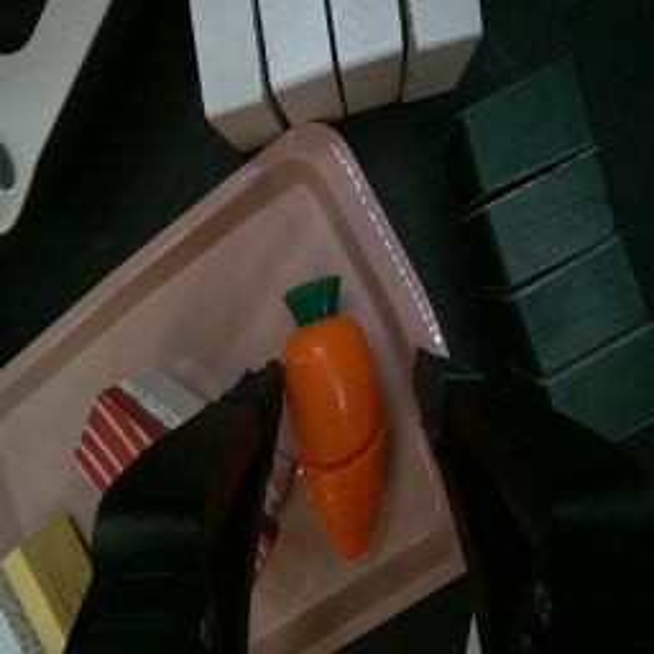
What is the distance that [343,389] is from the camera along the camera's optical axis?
0.135 metres

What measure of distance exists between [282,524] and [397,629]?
0.197 ft

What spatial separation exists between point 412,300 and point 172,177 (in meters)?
0.115

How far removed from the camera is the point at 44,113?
146 millimetres

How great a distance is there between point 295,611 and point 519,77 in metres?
0.193

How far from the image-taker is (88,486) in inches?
7.57

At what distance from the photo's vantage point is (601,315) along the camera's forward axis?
0.401 ft

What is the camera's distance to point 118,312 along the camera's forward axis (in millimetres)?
184

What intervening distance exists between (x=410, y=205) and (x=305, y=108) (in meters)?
0.051

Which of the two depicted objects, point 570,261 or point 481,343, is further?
point 481,343

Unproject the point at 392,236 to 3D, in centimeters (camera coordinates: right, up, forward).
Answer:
(2.4, 2.6, 15.6)

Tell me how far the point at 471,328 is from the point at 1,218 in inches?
7.44

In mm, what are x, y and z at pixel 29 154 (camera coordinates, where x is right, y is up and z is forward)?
(-112, 48, 148)

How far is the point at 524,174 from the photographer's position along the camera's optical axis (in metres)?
0.124

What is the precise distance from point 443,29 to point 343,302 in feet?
0.272

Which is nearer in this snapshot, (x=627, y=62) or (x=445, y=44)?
(x=445, y=44)

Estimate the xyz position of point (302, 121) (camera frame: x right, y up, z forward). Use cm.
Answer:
(-1.0, 6.0, 15.7)

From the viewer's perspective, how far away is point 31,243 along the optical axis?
7.60 inches

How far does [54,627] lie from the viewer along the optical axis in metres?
0.163

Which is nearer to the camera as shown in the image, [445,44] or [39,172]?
[445,44]

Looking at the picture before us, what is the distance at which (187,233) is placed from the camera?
17.0cm
